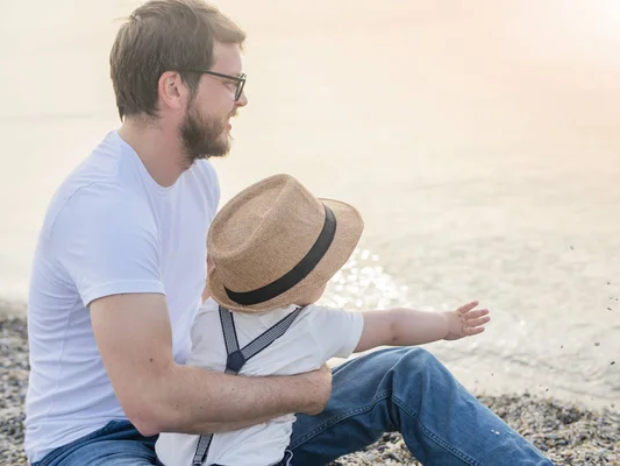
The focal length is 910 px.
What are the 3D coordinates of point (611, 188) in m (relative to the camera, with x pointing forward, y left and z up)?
(7.86, -2.62, 0.39)

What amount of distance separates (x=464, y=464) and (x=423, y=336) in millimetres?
428

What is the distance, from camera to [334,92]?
11.2 m

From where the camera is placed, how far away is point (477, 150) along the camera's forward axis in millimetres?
9093

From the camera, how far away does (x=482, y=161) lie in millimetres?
8788

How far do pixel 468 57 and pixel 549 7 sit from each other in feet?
8.09

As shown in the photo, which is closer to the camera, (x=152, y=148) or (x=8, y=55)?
(x=152, y=148)

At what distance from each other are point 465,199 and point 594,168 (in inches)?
57.1

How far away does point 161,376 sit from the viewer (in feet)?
7.88

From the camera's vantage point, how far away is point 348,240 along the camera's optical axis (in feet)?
8.86

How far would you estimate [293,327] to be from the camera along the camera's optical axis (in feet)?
8.45

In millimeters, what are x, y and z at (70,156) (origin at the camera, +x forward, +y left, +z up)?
(9517, 2518, 801)

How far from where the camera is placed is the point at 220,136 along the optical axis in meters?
2.89

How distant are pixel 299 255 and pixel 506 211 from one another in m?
5.18

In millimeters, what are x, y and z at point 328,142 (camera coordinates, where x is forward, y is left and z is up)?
(9523, -196, 948)

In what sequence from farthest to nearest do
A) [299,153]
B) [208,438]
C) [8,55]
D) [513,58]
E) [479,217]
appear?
[8,55]
[513,58]
[299,153]
[479,217]
[208,438]

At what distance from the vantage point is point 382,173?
28.1 feet

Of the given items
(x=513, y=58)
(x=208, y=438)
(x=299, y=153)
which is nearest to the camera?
(x=208, y=438)

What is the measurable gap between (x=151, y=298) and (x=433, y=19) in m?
12.2

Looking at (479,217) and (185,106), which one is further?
(479,217)

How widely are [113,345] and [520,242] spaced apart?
4.99m

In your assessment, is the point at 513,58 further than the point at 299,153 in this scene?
Yes

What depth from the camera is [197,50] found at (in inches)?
112
